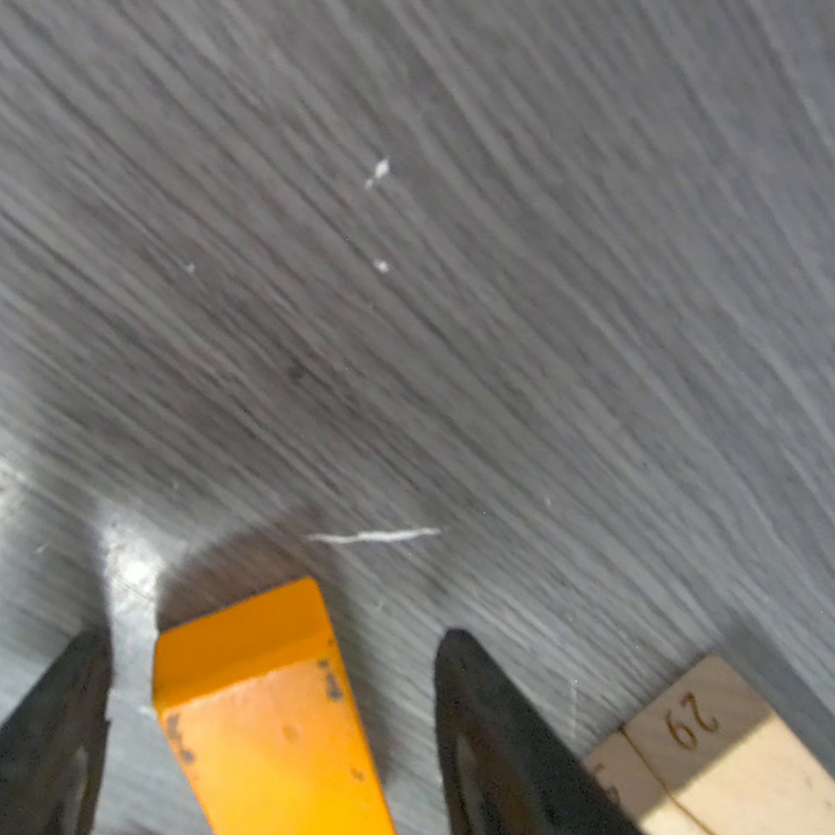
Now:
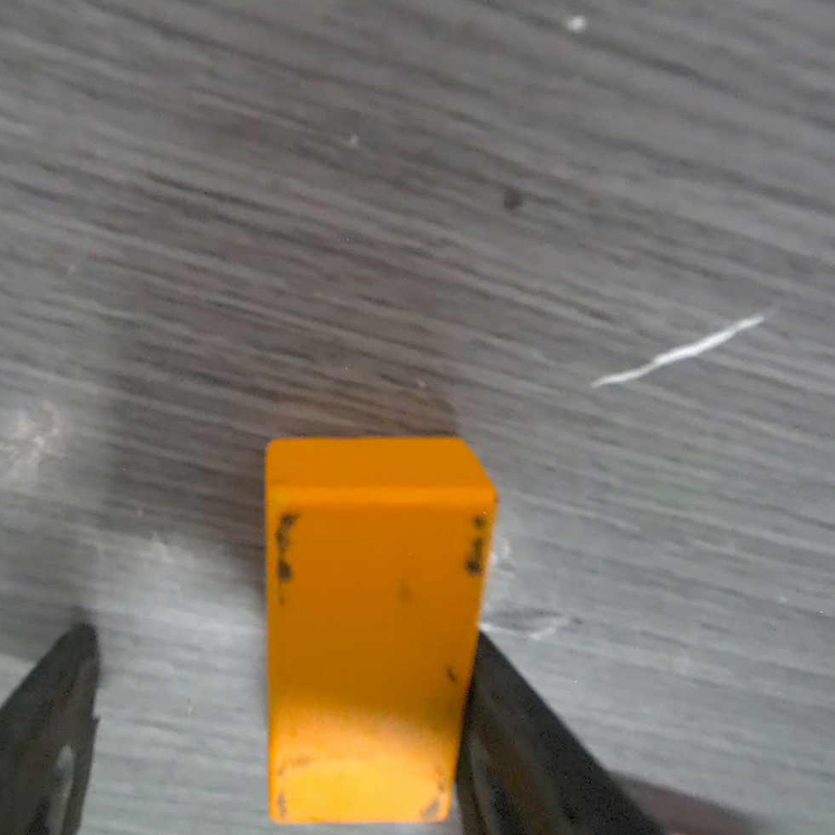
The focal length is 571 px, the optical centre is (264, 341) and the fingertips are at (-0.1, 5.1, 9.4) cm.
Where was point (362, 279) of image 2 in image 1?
[157, 381]
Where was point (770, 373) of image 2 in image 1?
[433, 574]
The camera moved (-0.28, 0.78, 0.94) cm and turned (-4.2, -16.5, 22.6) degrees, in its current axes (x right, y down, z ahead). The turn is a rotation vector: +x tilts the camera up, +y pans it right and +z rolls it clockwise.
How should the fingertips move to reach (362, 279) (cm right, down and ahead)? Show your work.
Match in image 1: (157, 381)
Lens distortion: small, but non-square pixels can throw off triangulation
Estimated depth ≈ 7.5 cm
Right of the camera = (x - centre x) · depth / focal length = (362 - 264) · 7.5 / 571 = 1.3 cm
Down from the camera = (y - centre y) · depth / focal length = (279 - 341) · 7.5 / 571 = -0.8 cm
Offset = (right, down, depth) - fingertips = (1.3, -0.8, 7.5) - (-0.1, 5.1, 9.4) = (1.4, -5.9, -1.9) cm
Between the fingers? no
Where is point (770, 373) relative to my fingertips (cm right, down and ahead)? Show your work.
Match in image 1: (433, 574)
Lens distortion: small, but non-square pixels can throw off triangulation
Estimated depth ≈ 8.1 cm
Right of the camera = (x - centre x) · depth / focal length = (770 - 264) · 8.1 / 571 = 7.2 cm
Down from the camera = (y - centre y) · depth / focal length = (373 - 341) · 8.1 / 571 = 0.5 cm
Offset = (right, down, depth) - fingertips = (7.2, 0.5, 8.1) - (-0.1, 5.1, 9.4) = (7.3, -4.6, -1.3) cm
Between the fingers? no
